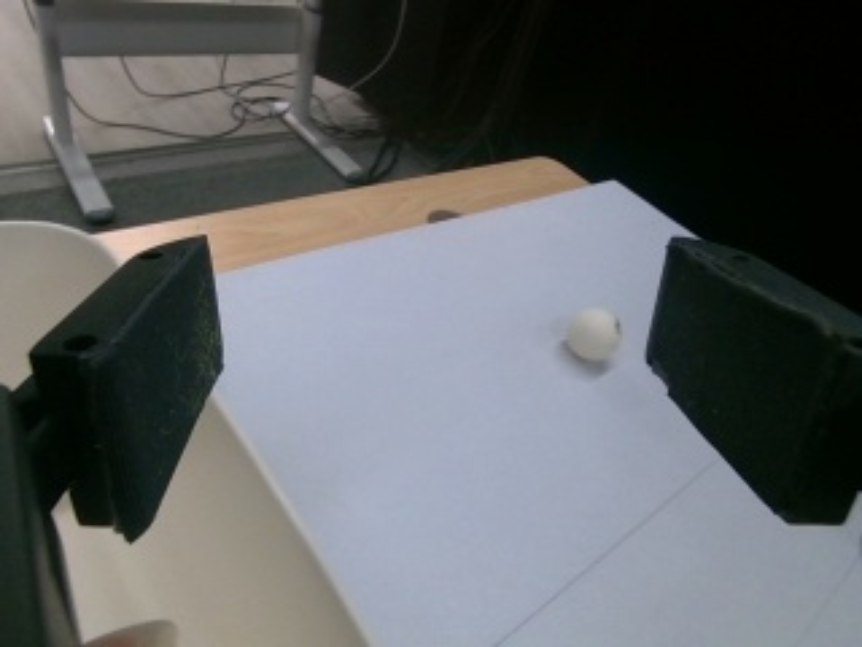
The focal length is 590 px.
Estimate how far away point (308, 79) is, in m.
2.02
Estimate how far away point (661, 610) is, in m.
0.31
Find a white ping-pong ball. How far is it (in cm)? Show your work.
Position in the image: (593, 330)
Edges: (567, 334), (620, 334)
Size in the image = 620 − 567 = 53 px
Actual size ≈ 3.8 cm
Distance = focal length × actual size ÷ size in the image = 590 × 3.8 ÷ 53 = 42.3 cm
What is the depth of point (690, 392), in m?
0.10
